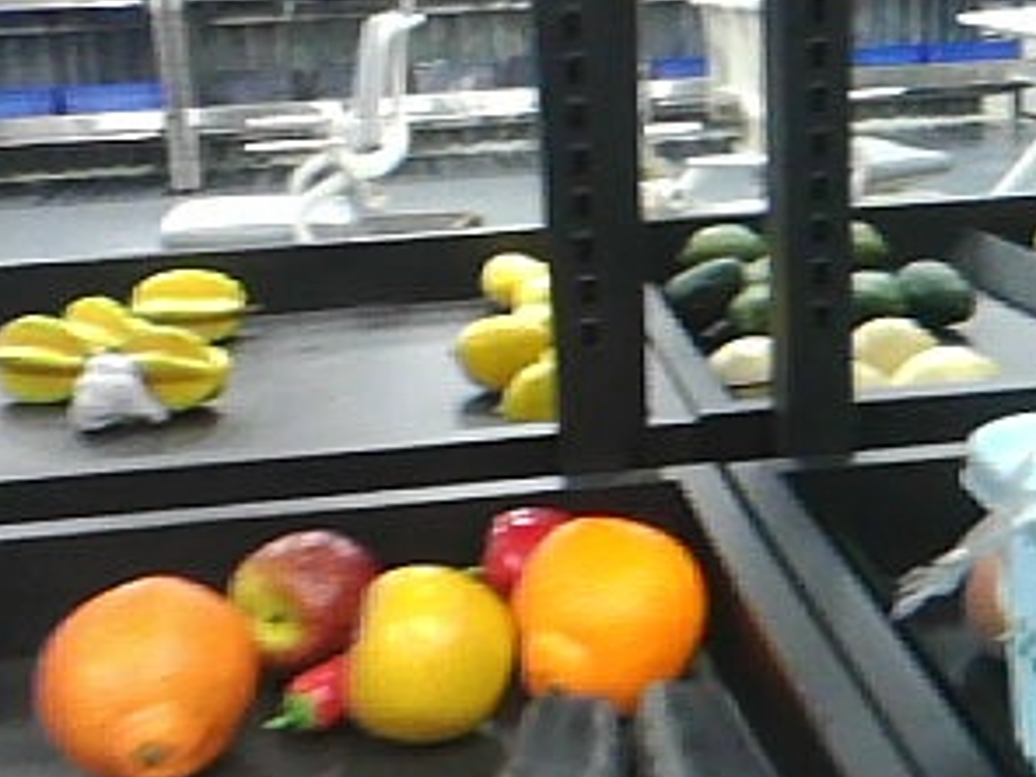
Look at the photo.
To be horizontally centred in the wrist-camera photo, does the orange at pixel (148, 673) need to move right or left?
A) right
B) left
A
With an aperture of 5 cm, is the gripper wide enough for the orange at pixel (148, 673)?
A) Yes
B) No
B
which way would the red apple have to go, left or right, to be in the middle of the frame horizontally?
A) left
B) right
B
